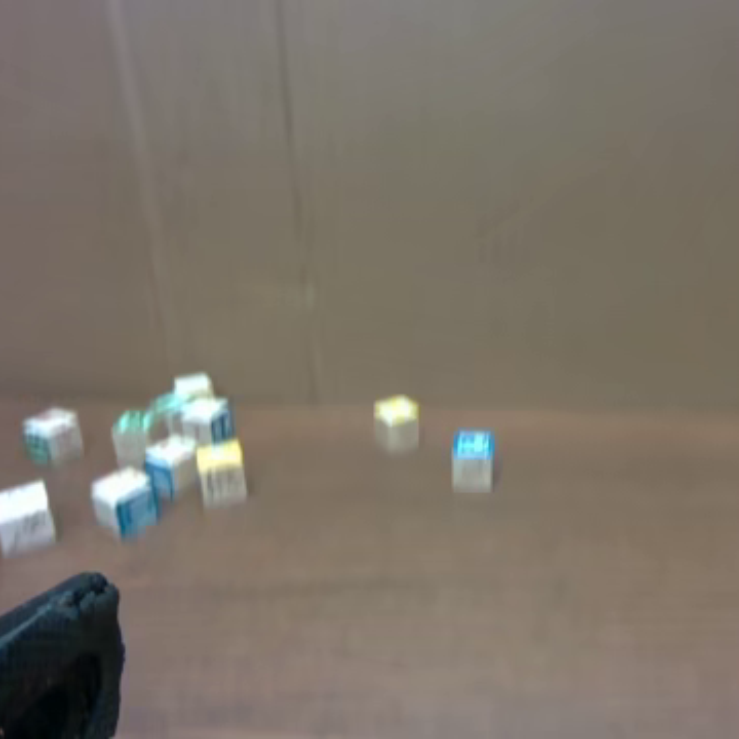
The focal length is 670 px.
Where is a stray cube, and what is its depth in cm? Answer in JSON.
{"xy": [19, 503], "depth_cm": 43.4}
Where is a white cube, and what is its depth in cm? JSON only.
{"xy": [52, 434], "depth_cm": 53.6}
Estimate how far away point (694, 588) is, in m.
0.40
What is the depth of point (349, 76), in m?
0.55
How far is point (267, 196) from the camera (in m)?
0.59
